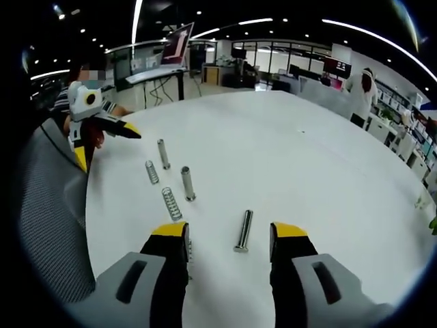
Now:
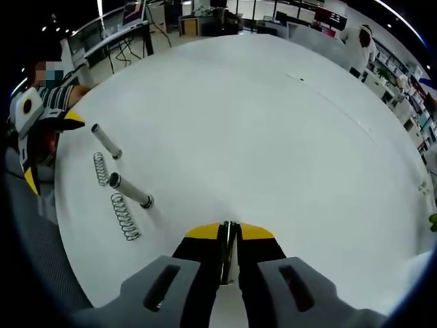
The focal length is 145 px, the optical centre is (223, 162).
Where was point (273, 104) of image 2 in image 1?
[280, 150]
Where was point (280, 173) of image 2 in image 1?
[282, 190]
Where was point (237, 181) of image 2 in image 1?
[253, 191]
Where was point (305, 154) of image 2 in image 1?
[299, 181]
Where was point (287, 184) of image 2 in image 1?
[286, 196]
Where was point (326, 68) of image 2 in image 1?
[329, 120]
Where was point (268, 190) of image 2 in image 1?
[273, 198]
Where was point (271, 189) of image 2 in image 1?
[275, 198]
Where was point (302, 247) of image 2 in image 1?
hidden
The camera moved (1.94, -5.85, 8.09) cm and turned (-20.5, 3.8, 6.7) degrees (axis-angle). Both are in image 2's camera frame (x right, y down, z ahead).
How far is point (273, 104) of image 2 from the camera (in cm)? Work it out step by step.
Match in image 1: (280, 150)
Lens distortion: too large to triangulate
Estimated depth ≈ 21.4 cm
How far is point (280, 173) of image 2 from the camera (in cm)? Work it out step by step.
Match in image 1: (282, 190)
Lens distortion: small
Without the rotation = (282, 190) rotated by (20.5, -3.8, -6.7) degrees = (271, 131)
Shift in y = 131 - 173 = -42 px
Pixels from centre = 131 - 162 = -31 px
Depth = (focal length * move down - pixels from centre * move ahead) / shift = (145 * (-5.85) - (-31) * 8.09) / (-42) = (-848.25 - (-250.79)) / (-42) = -597.46 / (-42) = 14.2 cm
